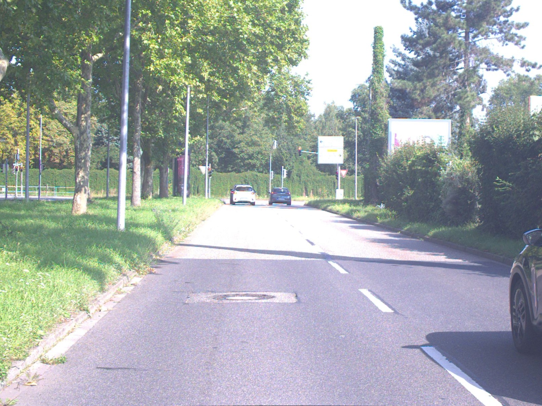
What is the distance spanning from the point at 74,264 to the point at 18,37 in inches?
366

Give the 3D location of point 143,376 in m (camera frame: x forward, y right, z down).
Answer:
(9.49, -1.04, 1.41)

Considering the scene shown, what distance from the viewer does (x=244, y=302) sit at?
1512cm

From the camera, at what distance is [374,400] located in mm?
8362

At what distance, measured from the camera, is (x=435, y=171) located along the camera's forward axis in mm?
39863

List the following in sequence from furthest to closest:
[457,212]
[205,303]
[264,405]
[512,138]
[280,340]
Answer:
[457,212] → [512,138] → [205,303] → [280,340] → [264,405]

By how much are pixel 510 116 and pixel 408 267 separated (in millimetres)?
7871

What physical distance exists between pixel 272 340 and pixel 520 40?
63.7 m

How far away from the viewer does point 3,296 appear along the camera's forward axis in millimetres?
11667

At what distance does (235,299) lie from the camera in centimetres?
1573

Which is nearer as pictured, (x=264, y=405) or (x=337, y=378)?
(x=264, y=405)

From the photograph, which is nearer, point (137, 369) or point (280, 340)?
point (137, 369)

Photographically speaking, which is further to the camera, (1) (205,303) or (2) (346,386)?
(1) (205,303)

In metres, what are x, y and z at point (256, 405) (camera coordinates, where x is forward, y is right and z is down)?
(8.11, -0.10, 1.41)

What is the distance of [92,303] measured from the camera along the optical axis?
512 inches

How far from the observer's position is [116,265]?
17.1 m

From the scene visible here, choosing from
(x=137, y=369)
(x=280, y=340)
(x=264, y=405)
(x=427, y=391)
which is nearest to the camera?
(x=264, y=405)

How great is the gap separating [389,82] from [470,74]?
5.19 meters

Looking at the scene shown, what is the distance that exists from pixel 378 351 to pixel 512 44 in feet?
211

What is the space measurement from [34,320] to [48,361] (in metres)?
0.69

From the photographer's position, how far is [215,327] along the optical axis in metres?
12.5

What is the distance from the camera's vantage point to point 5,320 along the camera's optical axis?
394 inches

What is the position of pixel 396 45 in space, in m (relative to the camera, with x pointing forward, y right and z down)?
(72.10, 7.78, -9.72)
